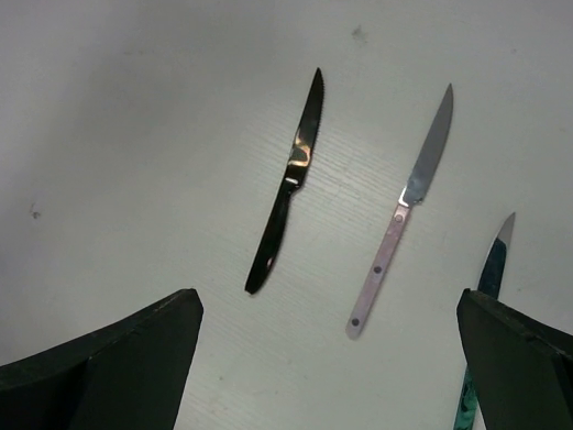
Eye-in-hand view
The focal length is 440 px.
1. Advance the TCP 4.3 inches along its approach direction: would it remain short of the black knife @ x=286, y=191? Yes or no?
Yes
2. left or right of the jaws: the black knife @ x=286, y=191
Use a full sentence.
Relative to the gripper, the black knife @ x=286, y=191 is on the left.
